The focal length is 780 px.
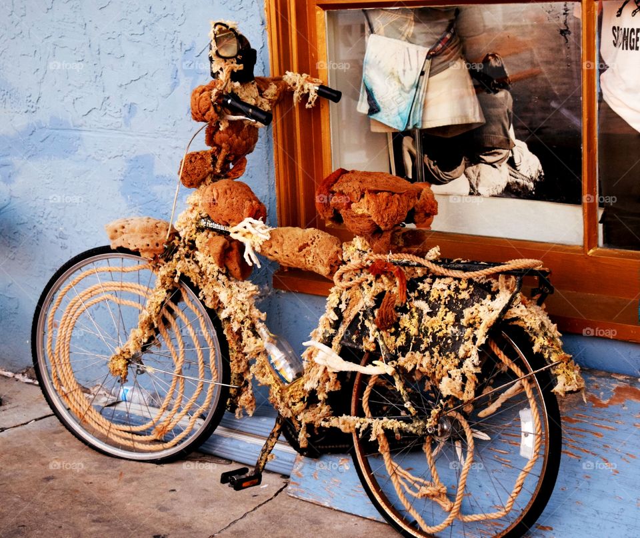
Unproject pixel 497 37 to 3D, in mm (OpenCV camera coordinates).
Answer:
(710, -925, 3119)

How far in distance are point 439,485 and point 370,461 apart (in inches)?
15.8

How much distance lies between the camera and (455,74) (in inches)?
129

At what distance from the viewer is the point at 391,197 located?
107 inches

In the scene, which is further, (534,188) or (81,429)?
(81,429)

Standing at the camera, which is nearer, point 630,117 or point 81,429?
point 630,117

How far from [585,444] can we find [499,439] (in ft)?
1.09

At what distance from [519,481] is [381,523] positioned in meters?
0.67

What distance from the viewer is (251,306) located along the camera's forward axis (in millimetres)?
3287

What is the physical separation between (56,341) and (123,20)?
173cm

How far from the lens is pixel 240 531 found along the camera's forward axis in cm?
315

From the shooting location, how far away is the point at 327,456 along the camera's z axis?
3.35m

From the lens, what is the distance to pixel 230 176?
3330 mm

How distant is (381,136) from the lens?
141 inches

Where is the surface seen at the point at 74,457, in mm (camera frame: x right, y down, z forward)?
(-1204, 925, 3824)

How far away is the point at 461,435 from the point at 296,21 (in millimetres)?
1910

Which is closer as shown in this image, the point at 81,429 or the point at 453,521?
the point at 453,521

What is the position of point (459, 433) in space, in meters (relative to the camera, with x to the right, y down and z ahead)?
(0.53, 0.62, 2.94)

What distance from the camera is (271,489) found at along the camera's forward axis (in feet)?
11.3

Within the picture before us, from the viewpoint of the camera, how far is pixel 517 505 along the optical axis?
9.61ft

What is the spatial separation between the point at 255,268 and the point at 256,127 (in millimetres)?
801
